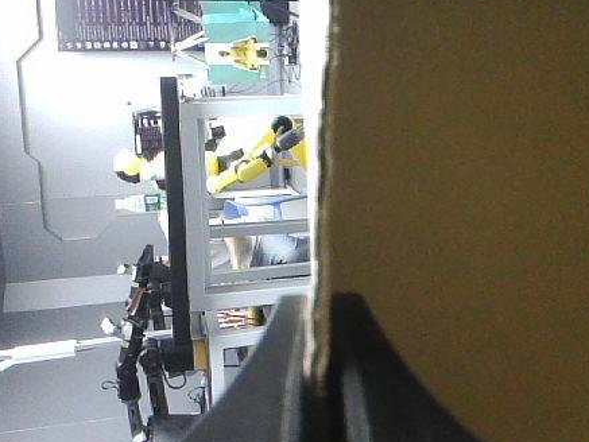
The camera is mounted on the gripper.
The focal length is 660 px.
### what is the distance from camera to point [41, 233] minus the distance to point [65, 373]
Tell me briefly.
About 0.67 meters further away.

### what is the distance from camera to point [42, 421] minus the distance to the box @ [538, 147]
Tell me briefly.
About 3.44 meters further away.

### what is the distance from camera to point [35, 408] minus the distance to point [568, 138]
Tell me briefly.
About 3.53 meters further away.

### How far is point [415, 240] from where the picture was taken? Tell me briefly.
Estimated at 0.15 meters.

